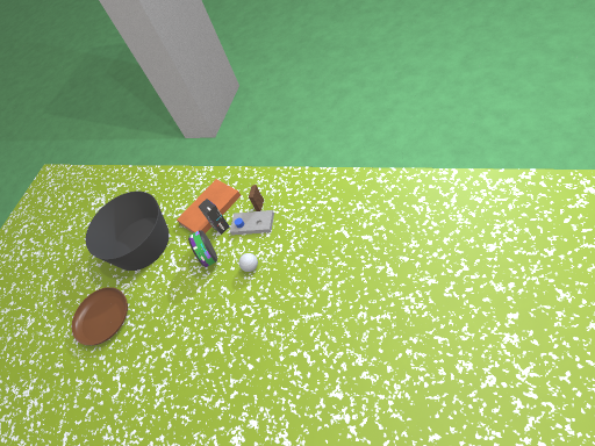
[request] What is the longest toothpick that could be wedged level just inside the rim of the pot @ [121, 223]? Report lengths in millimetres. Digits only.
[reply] 203
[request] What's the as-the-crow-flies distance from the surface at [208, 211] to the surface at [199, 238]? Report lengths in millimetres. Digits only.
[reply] 72
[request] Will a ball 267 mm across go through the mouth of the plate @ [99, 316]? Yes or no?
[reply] No.
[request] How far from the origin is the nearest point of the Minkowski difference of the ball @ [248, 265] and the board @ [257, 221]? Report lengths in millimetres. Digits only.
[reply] 73
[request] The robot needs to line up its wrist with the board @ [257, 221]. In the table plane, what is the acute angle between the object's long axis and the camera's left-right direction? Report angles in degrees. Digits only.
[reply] 6
